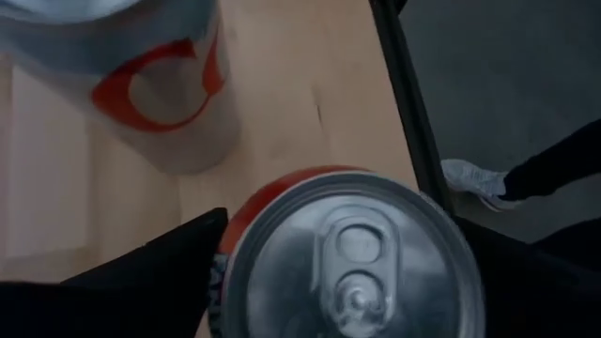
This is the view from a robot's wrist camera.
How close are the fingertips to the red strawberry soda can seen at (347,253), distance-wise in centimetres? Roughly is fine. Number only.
4
